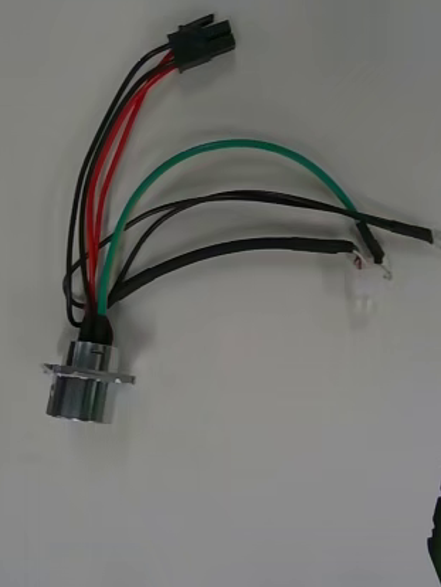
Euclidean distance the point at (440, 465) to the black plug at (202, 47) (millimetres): 198
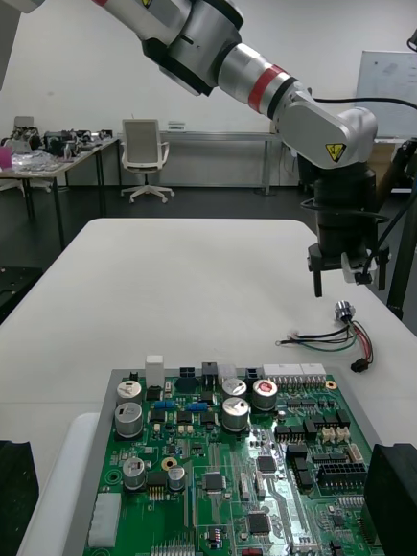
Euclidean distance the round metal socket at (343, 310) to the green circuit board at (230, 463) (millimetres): 505
